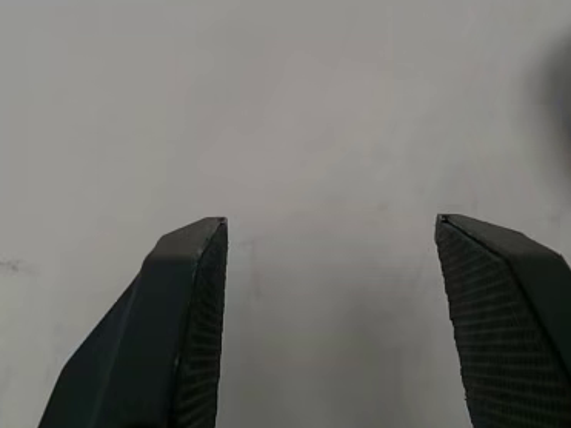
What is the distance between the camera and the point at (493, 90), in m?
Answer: The depth is 0.163 meters.
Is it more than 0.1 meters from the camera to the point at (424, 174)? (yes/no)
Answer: yes
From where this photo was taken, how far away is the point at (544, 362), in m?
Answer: About 0.067 meters from the camera.
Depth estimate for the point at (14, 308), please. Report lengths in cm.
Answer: Somewhere near 14.9 centimeters.
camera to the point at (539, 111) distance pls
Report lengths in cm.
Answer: I'd estimate 15.7 centimeters.
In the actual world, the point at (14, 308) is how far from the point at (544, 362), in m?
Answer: Close to 0.125 meters.
